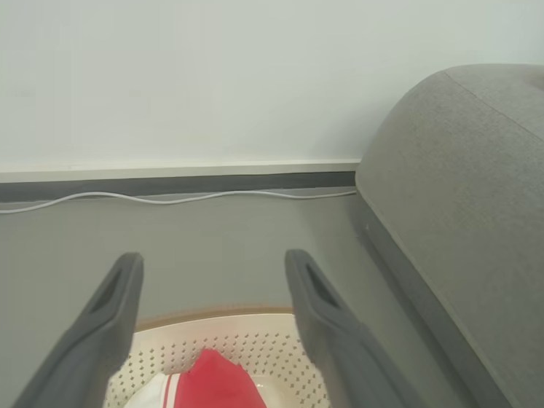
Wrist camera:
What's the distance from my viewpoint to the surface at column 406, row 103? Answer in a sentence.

Looking through the camera, the surface at column 406, row 103 is about 60.2 centimetres away.

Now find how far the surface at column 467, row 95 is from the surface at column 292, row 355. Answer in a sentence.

Measured in 3D, the distance from the surface at column 292, row 355 to the surface at column 467, row 95 is 41.8 centimetres.

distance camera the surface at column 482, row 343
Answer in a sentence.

The estimated depth of the surface at column 482, row 343 from the camera is 45.8 centimetres.

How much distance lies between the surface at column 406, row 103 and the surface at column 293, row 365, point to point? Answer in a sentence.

The vector from the surface at column 406, row 103 to the surface at column 293, row 365 has a length of 43.5 centimetres.

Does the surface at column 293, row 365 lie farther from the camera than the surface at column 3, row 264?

no

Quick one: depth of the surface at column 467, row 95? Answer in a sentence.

Measured from the camera, the surface at column 467, row 95 is 52.0 centimetres away.

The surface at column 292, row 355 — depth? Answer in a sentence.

The estimated depth of the surface at column 292, row 355 from the camera is 44.9 centimetres.

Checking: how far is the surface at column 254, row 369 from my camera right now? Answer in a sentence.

The surface at column 254, row 369 sits 46.9 centimetres from the camera.

